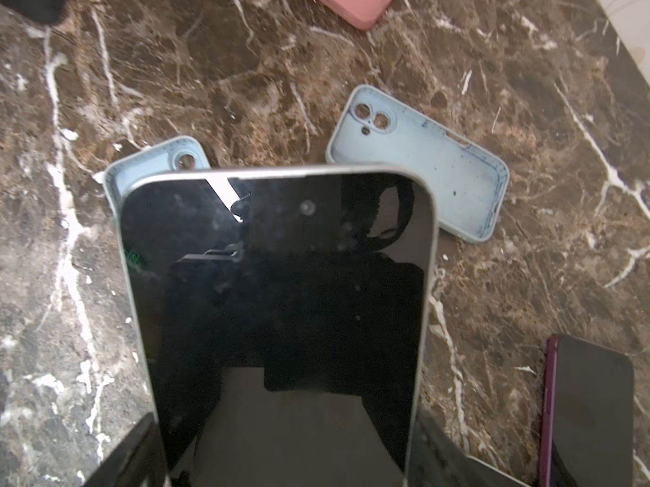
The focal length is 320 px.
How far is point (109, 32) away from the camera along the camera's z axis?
0.24 metres

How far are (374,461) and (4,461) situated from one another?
0.781ft

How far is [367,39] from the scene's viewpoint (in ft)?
0.96

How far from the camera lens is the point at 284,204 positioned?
0.07 meters

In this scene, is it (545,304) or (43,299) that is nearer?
(43,299)

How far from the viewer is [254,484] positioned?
0.09 meters

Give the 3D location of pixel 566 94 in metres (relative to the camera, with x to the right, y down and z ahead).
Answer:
(0.227, -0.133, 0.334)

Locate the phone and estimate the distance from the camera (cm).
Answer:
(275,311), 7.5 cm

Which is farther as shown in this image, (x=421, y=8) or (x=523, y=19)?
(x=523, y=19)

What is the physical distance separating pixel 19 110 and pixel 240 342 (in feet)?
0.89

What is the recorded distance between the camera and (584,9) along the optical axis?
36.2 centimetres

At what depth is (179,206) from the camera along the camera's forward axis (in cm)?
6.7

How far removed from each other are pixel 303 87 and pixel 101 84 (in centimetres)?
16.0

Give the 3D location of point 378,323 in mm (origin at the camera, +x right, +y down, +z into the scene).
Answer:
(12, 18, 77)

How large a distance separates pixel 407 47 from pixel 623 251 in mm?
256

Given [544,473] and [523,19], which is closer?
[544,473]

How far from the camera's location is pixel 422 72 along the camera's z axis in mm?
300

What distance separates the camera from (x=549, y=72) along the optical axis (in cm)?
33.5
